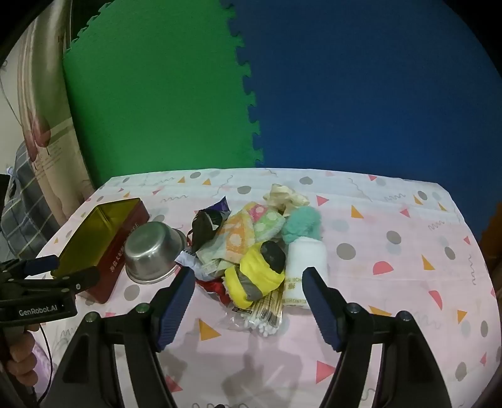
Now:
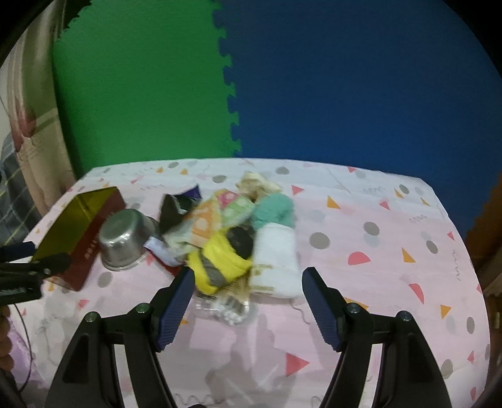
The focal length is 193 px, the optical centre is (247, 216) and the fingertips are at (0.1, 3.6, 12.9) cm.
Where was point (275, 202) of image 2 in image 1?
[303, 215]
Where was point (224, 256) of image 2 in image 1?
[258, 271]
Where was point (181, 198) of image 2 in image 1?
[213, 213]
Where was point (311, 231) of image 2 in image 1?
[337, 242]
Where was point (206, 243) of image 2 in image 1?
[241, 258]
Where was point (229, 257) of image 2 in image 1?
[263, 272]
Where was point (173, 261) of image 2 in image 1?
[206, 276]
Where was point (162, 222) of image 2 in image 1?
[194, 238]
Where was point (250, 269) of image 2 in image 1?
[284, 282]
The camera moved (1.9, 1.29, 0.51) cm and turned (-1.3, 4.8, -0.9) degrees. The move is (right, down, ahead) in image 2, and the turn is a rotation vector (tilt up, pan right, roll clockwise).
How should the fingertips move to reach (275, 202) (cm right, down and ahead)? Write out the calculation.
Same point in image 1: (303, 215)
Lens distortion: too large to triangulate
Depth by eye ≈ 26.6 cm
Right of the camera = (x − centre x) × depth / focal length = (275 − 247) × 26.6 / 193 = 3.9 cm
Down from the camera = (y − centre y) × depth / focal length = (202 − 216) × 26.6 / 193 = -1.9 cm
Offset = (right, down, depth) − fingertips = (3.9, -1.9, 26.6) − (0.1, 3.6, 12.9) = (3.8, -5.5, 13.7) cm
Is that point where the fingertips would close? no
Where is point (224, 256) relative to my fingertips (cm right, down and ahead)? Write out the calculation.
Same point in image 1: (258, 271)
Lens distortion: too large to triangulate
Depth by eye ≈ 18.8 cm
Right of the camera = (x − centre x) × depth / focal length = (224 − 247) × 18.8 / 193 = -2.2 cm
Down from the camera = (y − centre y) × depth / focal length = (256 − 216) × 18.8 / 193 = 3.9 cm
Offset = (right, down, depth) − fingertips = (-2.2, 3.9, 18.8) − (0.1, 3.6, 12.9) = (-2.3, 0.3, 5.9) cm
Is that point where the fingertips would close? no
